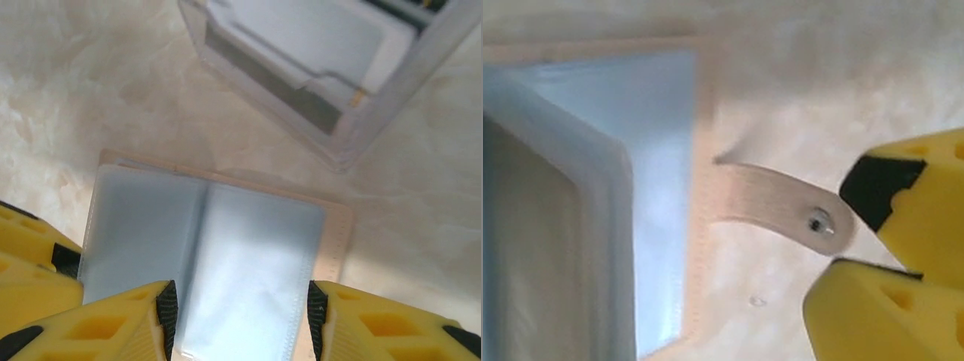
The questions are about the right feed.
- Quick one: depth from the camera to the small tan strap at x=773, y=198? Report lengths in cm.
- 20 cm
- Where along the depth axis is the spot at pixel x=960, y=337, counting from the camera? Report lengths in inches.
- 4 in
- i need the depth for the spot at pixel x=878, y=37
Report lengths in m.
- 0.25 m
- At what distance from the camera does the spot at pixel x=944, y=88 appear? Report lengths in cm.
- 33 cm
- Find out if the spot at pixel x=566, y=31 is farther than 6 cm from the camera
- yes
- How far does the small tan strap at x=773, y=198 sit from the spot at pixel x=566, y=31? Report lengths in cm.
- 9 cm
